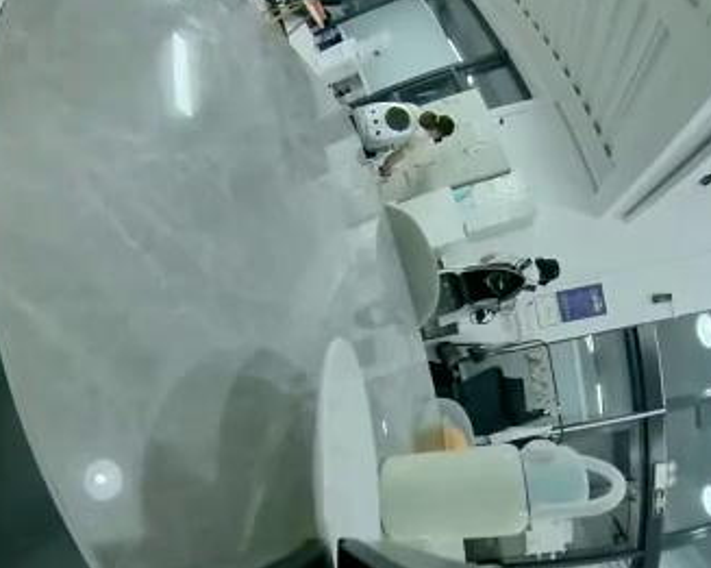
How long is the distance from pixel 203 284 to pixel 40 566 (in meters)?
0.13

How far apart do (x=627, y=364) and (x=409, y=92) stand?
3.73m

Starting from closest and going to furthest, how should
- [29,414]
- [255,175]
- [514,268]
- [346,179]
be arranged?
[29,414] → [255,175] → [346,179] → [514,268]

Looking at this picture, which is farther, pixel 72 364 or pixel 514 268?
pixel 514 268

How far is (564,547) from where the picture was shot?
2.49 m

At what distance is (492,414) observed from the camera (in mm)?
2152

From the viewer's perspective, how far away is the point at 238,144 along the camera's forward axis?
22.2 centimetres

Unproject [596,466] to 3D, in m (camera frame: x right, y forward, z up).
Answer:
(0.221, 0.227, -0.145)

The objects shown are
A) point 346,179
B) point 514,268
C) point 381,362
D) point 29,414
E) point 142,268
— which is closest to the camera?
point 29,414

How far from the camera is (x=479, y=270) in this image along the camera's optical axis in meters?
2.33

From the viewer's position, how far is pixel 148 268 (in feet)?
0.40

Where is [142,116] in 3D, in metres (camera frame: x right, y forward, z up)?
(-0.100, 0.143, 0.089)

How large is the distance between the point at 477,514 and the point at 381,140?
7.658 ft

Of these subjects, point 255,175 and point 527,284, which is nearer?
point 255,175

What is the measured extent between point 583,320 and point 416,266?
9.289ft

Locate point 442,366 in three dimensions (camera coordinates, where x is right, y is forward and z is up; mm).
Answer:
(811, 2920, -732)

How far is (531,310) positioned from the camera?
2.88m

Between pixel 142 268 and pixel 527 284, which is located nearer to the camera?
pixel 142 268

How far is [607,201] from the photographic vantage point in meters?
2.62

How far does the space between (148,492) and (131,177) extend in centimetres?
12.8

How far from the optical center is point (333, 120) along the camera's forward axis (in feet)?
1.75

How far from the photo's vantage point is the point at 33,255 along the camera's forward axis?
0.08 m

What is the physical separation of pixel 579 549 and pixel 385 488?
416.1 cm
